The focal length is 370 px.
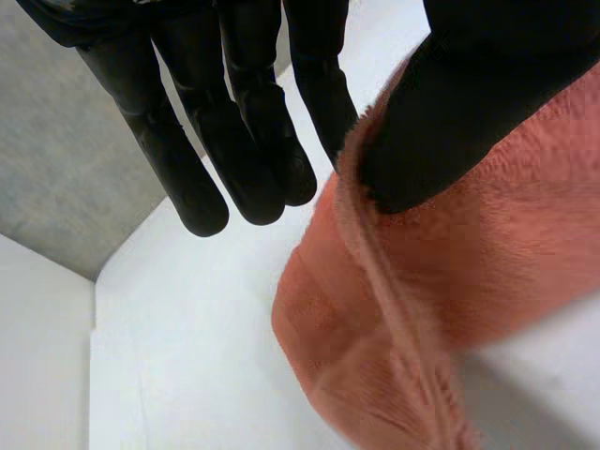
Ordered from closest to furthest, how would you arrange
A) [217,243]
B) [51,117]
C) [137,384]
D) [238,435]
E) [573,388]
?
1. [573,388]
2. [238,435]
3. [137,384]
4. [217,243]
5. [51,117]

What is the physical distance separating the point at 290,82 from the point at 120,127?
0.909ft

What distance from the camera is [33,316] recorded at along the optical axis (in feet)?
1.470

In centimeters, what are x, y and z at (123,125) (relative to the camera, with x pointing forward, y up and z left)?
(57.5, 16.2, 27.9)

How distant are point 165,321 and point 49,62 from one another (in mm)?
404

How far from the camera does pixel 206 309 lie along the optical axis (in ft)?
1.167

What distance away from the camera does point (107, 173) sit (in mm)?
591

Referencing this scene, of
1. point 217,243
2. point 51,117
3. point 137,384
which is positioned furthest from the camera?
point 51,117

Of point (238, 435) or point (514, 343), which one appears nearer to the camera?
point (514, 343)

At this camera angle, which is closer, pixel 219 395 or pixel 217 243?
pixel 219 395

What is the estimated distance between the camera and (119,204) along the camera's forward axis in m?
0.616

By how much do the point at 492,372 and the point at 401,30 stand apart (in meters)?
0.417

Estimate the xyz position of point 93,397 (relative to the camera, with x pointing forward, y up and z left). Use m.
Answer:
(0.391, -0.182, 0.223)

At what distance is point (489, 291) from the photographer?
193 mm

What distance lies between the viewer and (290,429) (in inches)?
8.90

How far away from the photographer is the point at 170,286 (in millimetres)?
432

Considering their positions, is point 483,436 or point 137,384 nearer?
point 483,436

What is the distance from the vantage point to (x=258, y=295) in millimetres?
319

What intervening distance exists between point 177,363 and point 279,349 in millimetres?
123

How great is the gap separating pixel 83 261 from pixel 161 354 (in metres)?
0.360

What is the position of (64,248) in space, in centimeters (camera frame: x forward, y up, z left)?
(60.3, -3.4, 39.1)

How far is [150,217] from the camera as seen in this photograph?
63.6 centimetres

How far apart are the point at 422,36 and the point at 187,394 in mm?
433
